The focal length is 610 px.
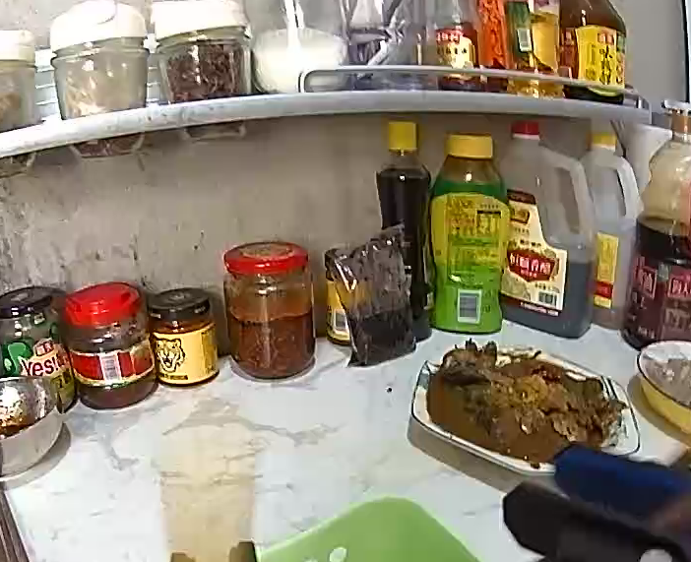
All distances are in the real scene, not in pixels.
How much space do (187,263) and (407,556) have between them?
1.559ft

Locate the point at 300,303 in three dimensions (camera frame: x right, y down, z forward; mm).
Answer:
(-45, 23, 617)

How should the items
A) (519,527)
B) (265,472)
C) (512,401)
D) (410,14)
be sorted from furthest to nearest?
1. (410,14)
2. (512,401)
3. (265,472)
4. (519,527)

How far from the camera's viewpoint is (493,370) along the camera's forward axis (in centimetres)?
57.7

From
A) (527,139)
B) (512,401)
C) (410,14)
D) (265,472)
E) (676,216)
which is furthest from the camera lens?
(527,139)

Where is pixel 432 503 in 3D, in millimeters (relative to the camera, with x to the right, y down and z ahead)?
(71, 165, 442)

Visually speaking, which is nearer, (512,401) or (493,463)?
(493,463)

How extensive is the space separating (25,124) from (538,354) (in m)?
0.540

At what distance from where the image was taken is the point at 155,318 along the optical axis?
0.595 metres

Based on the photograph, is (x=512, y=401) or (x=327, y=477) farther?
(x=512, y=401)

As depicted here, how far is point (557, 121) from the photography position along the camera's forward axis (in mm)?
755

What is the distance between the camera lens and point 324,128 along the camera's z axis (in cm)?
66.5

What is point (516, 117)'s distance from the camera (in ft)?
2.437

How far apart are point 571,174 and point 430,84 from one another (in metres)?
0.244

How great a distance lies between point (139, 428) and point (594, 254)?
576 millimetres

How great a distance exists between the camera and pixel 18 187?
21.23 inches

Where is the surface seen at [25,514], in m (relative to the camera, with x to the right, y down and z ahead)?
(-0.253, 0.180, 0.407)

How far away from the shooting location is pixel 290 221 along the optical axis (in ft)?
2.232

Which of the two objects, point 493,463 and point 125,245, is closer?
point 493,463

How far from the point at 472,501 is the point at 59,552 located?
0.317m

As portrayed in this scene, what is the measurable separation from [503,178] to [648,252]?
7.89 inches

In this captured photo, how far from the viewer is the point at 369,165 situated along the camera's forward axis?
27.57 inches

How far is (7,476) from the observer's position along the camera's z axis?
1.451ft
